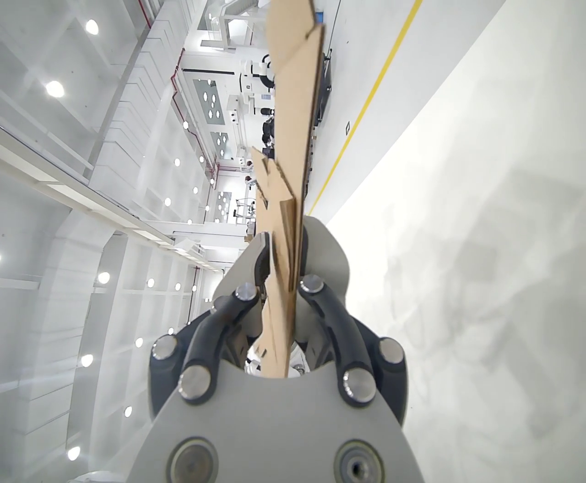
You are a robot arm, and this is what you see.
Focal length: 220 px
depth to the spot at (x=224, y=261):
637.7 centimeters
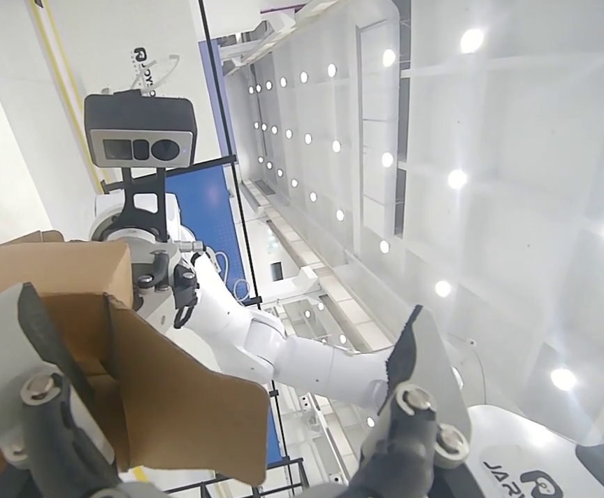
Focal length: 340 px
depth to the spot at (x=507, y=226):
418.9 centimeters
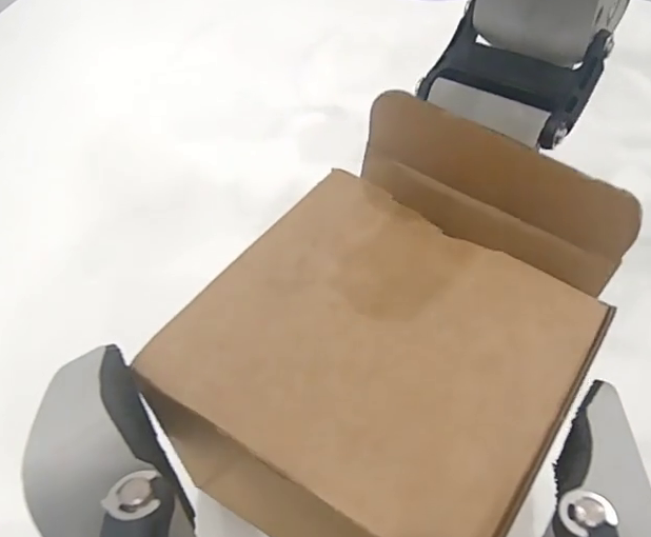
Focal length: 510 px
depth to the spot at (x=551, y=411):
10.2 centimeters
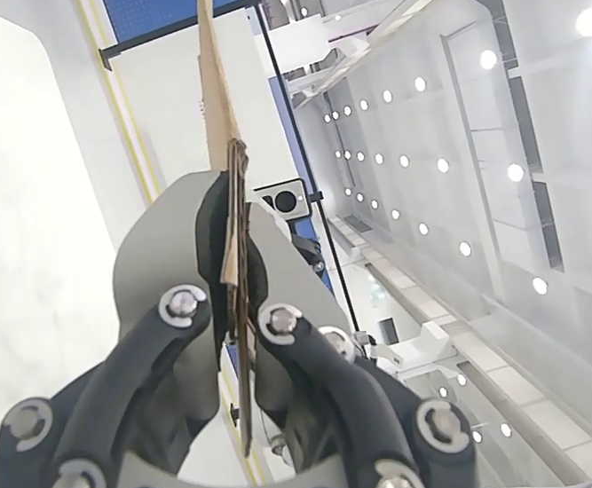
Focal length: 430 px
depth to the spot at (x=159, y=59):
280.0 centimeters
